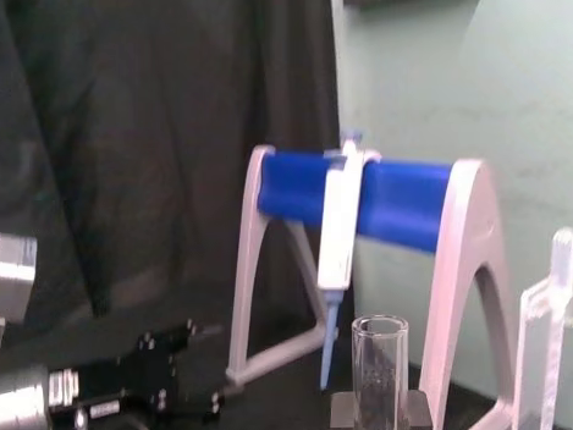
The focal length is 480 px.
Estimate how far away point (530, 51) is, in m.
0.69
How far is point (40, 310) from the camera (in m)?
0.74
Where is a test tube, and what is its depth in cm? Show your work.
Position in the image: (374, 379)
Endpoints: (354, 410), (403, 410)
Size in the image = 403 - 354 = 49 px
True size ≈ 1.4 cm
Distance from the camera = focal length * true size / size in the image = 480 * 1.4 / 49 = 13.7 cm
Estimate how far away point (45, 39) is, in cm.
66.1
